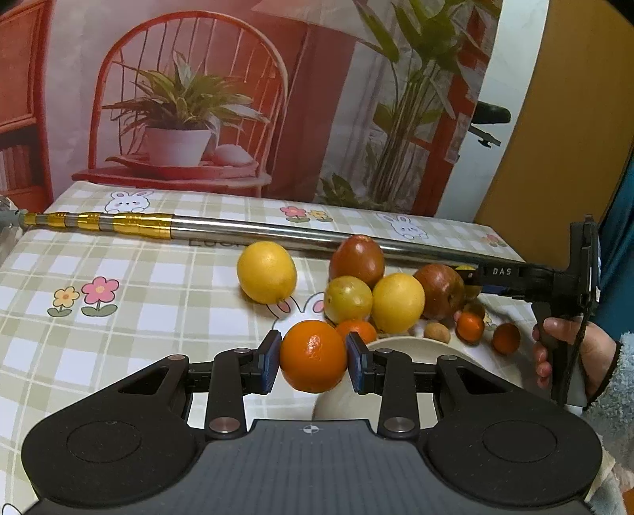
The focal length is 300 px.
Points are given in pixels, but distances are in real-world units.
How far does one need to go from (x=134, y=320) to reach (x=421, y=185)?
28.83 inches

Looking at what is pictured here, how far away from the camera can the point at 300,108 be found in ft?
1.775

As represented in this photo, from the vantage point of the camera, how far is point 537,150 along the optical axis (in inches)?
19.30

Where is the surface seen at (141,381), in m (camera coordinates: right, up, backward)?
(-0.054, -0.036, -0.077)

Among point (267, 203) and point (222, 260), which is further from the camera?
point (267, 203)

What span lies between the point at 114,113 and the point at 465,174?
3.569ft

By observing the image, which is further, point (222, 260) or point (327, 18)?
point (327, 18)

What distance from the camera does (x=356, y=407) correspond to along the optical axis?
8.19 inches

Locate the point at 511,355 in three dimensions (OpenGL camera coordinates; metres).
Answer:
(0.241, -0.106, -0.286)

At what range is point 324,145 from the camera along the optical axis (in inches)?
24.01

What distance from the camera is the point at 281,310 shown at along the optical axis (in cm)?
27.5

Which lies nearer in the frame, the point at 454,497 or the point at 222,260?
the point at 454,497

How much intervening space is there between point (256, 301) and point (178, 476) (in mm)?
238

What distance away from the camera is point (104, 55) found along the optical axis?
0.339 m

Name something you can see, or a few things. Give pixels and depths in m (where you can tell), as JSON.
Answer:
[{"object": "small tangerine", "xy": [356, 330]}, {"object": "pale plate", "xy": [400, 349]}, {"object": "tablecloth", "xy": [130, 306], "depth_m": 0.230}]

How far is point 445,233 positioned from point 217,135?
1.586 ft

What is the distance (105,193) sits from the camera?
1.230 ft

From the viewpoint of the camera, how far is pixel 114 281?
0.805 feet
